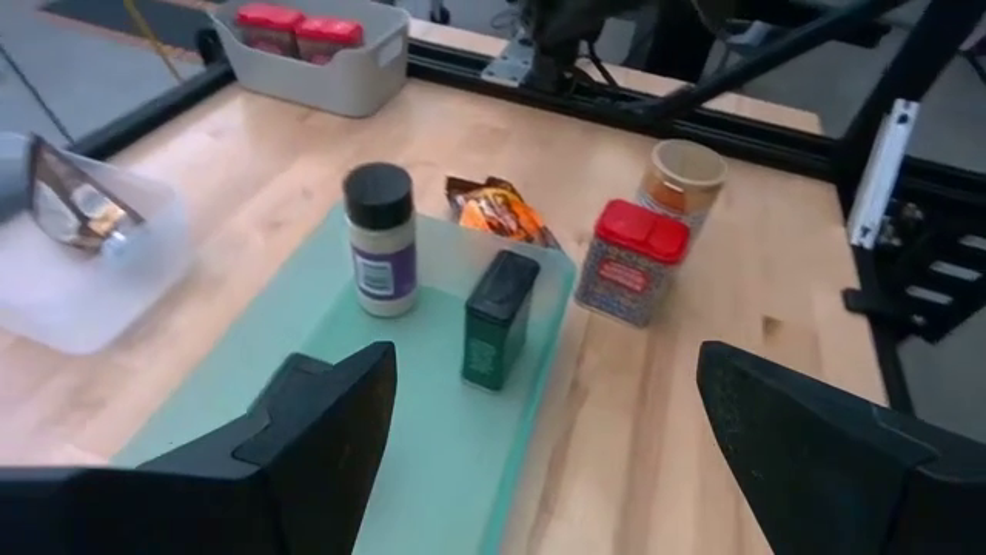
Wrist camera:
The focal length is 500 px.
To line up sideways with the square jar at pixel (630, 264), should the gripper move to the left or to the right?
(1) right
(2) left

1

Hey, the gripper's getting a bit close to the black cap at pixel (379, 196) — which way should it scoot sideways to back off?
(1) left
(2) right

2

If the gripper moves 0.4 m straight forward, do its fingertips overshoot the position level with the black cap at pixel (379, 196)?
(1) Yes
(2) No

1

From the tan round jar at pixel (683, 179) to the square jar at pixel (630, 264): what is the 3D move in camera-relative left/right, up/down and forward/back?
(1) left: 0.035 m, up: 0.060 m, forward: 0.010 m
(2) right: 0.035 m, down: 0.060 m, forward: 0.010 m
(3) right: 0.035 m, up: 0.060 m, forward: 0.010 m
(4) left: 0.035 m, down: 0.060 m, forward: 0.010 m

4

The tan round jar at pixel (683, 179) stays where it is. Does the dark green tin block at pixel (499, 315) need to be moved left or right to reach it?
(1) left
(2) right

2

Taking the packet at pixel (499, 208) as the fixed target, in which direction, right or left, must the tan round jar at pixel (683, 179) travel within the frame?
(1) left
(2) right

1

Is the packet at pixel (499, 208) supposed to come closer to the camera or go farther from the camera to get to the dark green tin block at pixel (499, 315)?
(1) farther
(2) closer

2

